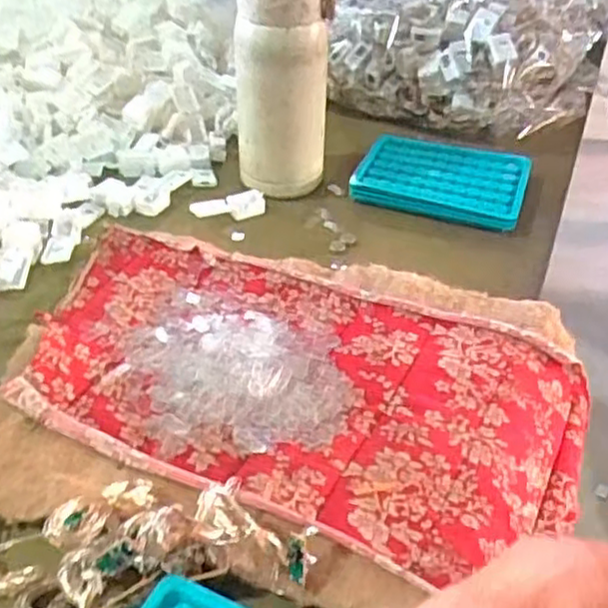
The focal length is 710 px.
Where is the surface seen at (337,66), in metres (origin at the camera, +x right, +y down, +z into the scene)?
(0.032, -0.220, 0.665)

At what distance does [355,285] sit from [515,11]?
1.058 feet

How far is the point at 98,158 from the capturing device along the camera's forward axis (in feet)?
1.96

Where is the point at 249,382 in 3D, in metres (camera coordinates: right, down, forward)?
(-0.030, 0.044, 0.394)

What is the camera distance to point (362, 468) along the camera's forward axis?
358mm

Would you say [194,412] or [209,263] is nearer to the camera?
[194,412]

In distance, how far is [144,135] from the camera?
1.998 ft

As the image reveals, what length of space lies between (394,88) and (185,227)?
0.25 m

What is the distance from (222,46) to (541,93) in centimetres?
29.6

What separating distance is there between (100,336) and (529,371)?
0.26 metres

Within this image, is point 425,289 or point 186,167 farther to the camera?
point 186,167

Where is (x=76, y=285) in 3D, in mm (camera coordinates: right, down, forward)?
(-150, -12, 471)

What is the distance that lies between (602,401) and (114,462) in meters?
1.13

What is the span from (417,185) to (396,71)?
0.14 metres

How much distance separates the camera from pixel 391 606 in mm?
299

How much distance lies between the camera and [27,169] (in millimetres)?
557

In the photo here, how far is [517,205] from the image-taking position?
0.54 m

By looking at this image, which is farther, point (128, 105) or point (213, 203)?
point (128, 105)

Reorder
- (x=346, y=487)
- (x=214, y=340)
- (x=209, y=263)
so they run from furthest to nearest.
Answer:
(x=209, y=263)
(x=214, y=340)
(x=346, y=487)

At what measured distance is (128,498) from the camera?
323 millimetres

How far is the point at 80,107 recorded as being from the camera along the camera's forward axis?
1.995ft

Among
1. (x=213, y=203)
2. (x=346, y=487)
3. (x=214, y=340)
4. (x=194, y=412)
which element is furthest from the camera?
(x=213, y=203)

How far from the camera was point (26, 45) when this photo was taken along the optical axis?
62.4cm
